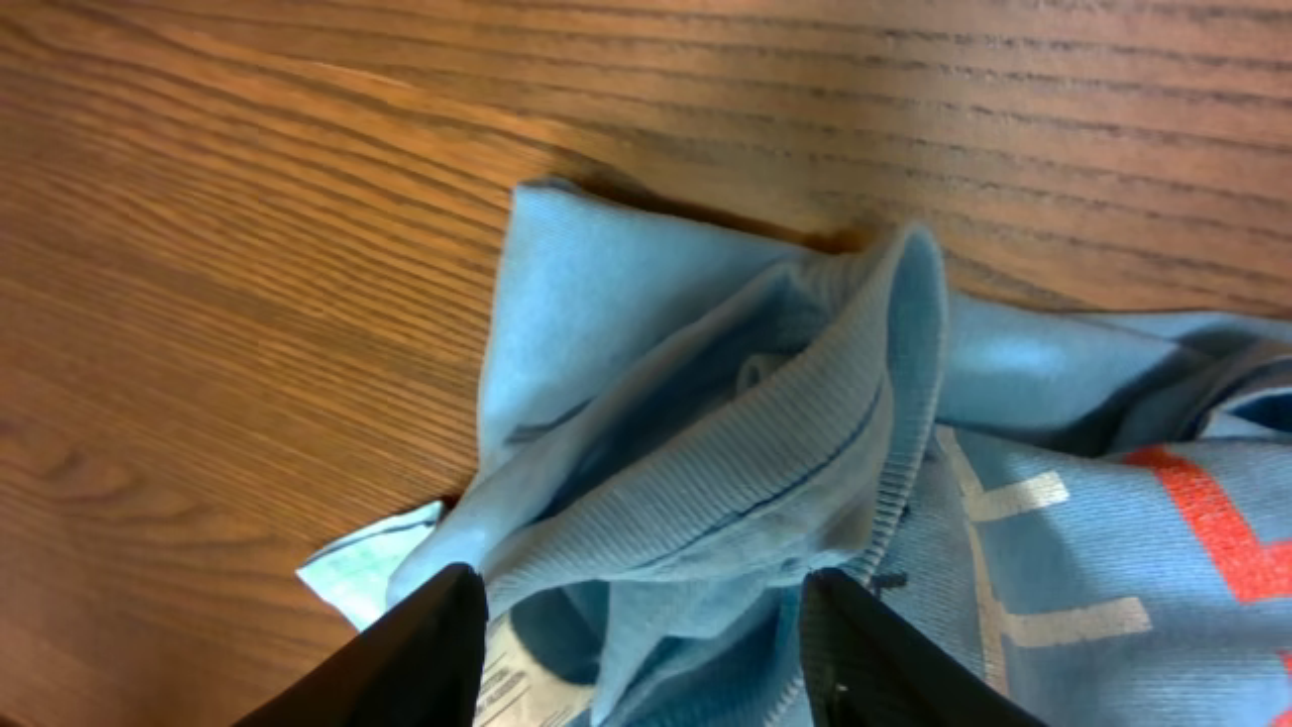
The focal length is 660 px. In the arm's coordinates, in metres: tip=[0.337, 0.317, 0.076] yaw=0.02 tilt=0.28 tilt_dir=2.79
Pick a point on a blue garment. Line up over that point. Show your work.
Blue garment: pixel (770, 412)
Going straight down, the gripper lands at: (667, 533)
Error right in the image ≈ 0.014 m
Error up in the image ≈ 0.020 m
Image right, in the arm's axes = (cos(yaw), sin(yaw)) = (cos(0.02), sin(0.02)) = (1.000, 0.020)
Image up, in the arm's axes = (-sin(yaw), cos(yaw)) = (-0.020, 1.000)
Move = error right * image right + error up * image up = 0.014 * (1.000, 0.020) + 0.020 * (-0.020, 1.000) = (0.014, 0.020) m
Target = tip + move = (0.337, 0.317) + (0.014, 0.020) = (0.351, 0.337) m
Length of the move = sqrt(0.014^2 + 0.020^2) = 0.024 m
Lined up before the move (within 0.02 m)? 0.024 >= 0.02, so no
